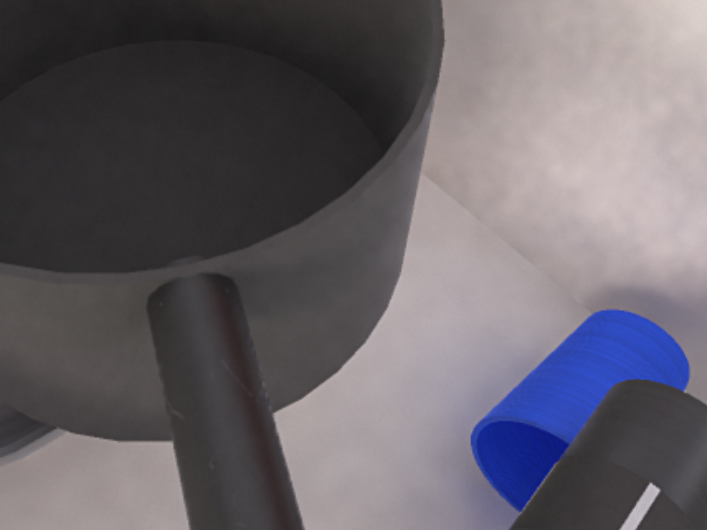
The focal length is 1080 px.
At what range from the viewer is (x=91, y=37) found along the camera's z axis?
397 millimetres

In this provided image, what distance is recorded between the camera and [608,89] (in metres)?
0.46

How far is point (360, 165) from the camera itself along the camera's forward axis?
38.0 centimetres

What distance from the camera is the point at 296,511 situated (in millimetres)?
212

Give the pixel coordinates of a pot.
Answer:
(144, 142)

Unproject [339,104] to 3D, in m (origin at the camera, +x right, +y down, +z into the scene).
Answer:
(-0.005, -0.059, 0.394)

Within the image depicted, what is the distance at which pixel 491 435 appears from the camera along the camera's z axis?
19.40 inches

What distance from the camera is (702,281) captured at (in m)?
0.50

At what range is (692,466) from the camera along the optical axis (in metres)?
0.38

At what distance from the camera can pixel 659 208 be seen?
1.606 feet
